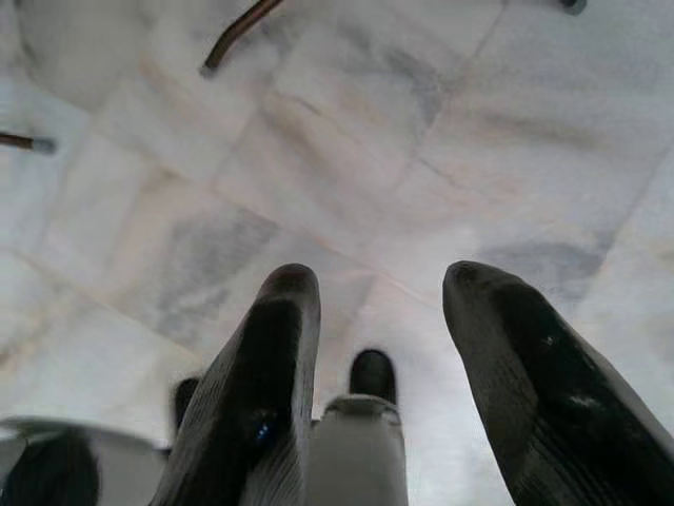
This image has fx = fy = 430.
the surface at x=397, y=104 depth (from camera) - 0.686 meters
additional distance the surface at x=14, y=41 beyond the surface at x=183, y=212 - 0.164 meters
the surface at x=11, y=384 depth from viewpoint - 0.716 meters
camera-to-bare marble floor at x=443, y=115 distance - 0.674 meters
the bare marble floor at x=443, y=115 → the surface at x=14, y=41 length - 0.890 meters
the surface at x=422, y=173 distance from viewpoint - 0.666 meters
